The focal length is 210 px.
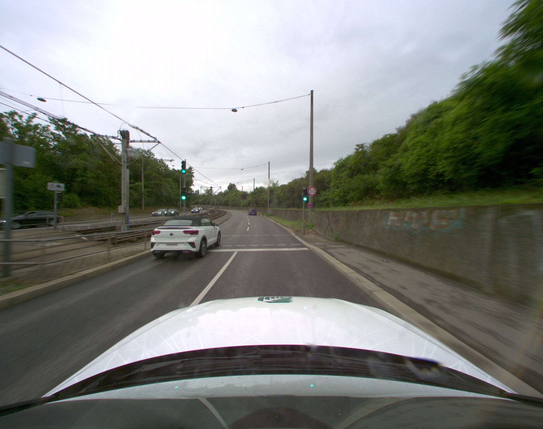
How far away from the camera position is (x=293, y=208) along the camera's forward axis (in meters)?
26.5

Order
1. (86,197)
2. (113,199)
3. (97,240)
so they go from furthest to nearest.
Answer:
1. (113,199)
2. (86,197)
3. (97,240)

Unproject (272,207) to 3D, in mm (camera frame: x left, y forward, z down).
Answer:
(-357, 45936, -1487)

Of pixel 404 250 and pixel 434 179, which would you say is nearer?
pixel 404 250

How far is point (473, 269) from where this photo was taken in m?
4.00

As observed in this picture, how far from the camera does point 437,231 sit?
4937mm

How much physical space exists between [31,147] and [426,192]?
12.0 metres

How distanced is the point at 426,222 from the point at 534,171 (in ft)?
8.16

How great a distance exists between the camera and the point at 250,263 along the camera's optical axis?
261 inches

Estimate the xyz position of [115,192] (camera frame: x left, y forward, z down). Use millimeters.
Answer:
(27262, 37183, -3766)

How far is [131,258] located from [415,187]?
10.3m

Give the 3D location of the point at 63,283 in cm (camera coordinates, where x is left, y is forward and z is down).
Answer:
(463, 470, 152)

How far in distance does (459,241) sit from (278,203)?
36.7 m

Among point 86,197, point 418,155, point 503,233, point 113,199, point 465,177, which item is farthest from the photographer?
point 113,199

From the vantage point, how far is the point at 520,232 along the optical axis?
3324 mm

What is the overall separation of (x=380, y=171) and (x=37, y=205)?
33.5 m

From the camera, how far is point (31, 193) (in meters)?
22.5

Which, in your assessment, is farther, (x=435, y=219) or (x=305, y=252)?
(x=305, y=252)

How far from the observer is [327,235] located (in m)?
13.3

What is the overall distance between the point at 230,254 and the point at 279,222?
16767 millimetres

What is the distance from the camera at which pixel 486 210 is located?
3.88m

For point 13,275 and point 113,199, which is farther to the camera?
point 113,199

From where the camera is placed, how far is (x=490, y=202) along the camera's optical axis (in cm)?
402
